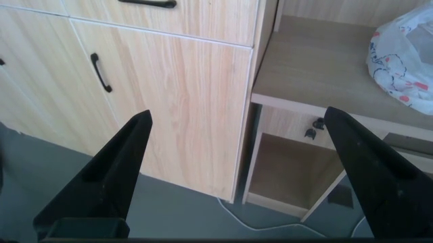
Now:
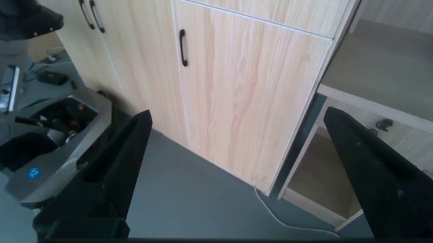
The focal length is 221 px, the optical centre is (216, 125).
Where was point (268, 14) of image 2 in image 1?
[180, 28]
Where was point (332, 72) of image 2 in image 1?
[263, 77]
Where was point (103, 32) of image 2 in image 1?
[3, 63]
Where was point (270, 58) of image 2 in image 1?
[196, 73]
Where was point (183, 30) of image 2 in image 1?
[94, 54]
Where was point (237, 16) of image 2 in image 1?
[148, 33]
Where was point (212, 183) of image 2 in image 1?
[174, 204]
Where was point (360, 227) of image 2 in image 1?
[322, 212]
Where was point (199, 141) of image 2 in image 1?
[149, 164]
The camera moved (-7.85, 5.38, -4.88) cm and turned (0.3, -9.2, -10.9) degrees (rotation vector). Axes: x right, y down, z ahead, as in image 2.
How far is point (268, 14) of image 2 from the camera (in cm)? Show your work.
In image 1: (180, 28)
Lens distortion: small
Without the rotation = (180, 28) rotated by (-0.3, 9.2, 10.9) degrees = (234, 28)
Shift in x = 234 - 268 = -34 px
Pixels from centre = 234 - 216 = 18 px
Depth = (focal length * move right - pixels from centre * move ahead) / shift = (221 * (-7.85) - 18 * (-4.88)) / (-34) = (-1734.85 - (-87.84)) / (-34) = -1647.01 / (-34) = 48.4 cm
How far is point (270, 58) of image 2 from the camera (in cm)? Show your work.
In image 1: (196, 73)
Lens distortion: small
Without the rotation = (196, 73) rotated by (-0.3, 9.2, 10.9) degrees = (241, 75)
Shift in x = 241 - 270 = -29 px
Pixels from centre = 241 - 216 = 25 px
Depth = (focal length * move right - pixels from centre * move ahead) / shift = (221 * (-7.85) - 25 * (-4.88)) / (-29) = (-1734.85 - (-122)) / (-29) = -1612.85 / (-29) = 55.6 cm
